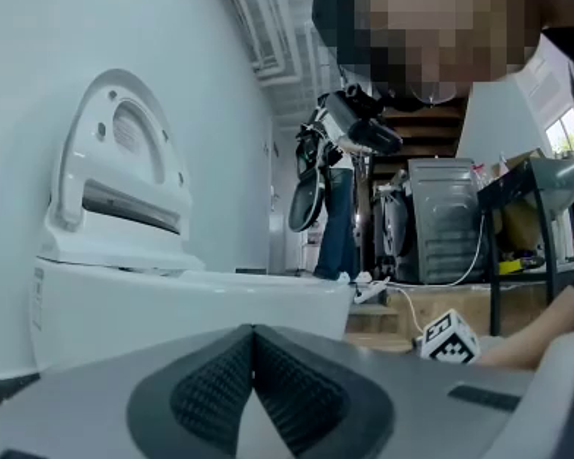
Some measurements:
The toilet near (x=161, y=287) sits 20.2 centimeters from the camera.
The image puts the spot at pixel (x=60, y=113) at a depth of 34.9 centimeters.
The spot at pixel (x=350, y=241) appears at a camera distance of 159.6 centimeters.
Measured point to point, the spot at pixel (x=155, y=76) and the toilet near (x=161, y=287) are 97.6 centimeters apart.
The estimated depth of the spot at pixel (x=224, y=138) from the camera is 142.8 centimeters.
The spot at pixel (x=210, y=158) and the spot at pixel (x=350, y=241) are 111.3 centimeters apart.
